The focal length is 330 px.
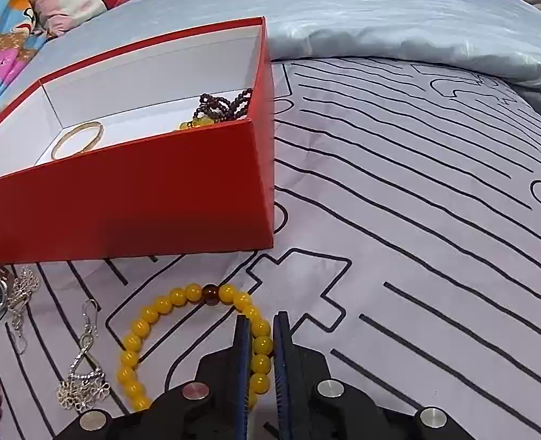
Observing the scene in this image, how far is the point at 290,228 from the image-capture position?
0.160 m

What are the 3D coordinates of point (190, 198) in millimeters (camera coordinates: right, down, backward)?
(-31, -9, -129)

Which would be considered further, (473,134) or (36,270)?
(473,134)

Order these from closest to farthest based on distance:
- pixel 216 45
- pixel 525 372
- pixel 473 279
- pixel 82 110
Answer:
pixel 525 372
pixel 473 279
pixel 216 45
pixel 82 110

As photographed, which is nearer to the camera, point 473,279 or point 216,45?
point 473,279

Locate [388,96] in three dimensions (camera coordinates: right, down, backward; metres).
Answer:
(0.093, -0.099, -0.239)

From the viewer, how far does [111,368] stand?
119 mm

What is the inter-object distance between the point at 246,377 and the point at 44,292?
0.136 m

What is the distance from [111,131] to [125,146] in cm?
18.4

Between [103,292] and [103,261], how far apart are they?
0.020 m

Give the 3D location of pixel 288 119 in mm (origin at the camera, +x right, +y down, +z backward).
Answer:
(13, -71, -228)

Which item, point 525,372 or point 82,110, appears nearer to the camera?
point 525,372

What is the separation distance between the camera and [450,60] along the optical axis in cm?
28.0

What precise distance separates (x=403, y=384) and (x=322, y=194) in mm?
102

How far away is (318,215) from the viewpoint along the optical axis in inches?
6.41

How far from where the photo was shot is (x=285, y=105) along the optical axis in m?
0.243

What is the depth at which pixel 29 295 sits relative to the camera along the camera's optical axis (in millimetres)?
149

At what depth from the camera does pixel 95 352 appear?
12.5 cm

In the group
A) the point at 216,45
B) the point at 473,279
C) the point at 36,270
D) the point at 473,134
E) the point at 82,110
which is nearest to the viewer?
the point at 473,279

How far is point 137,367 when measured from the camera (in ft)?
0.392

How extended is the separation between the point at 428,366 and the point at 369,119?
16.7 centimetres

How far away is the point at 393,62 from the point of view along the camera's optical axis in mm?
292

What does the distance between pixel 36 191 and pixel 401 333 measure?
0.165m
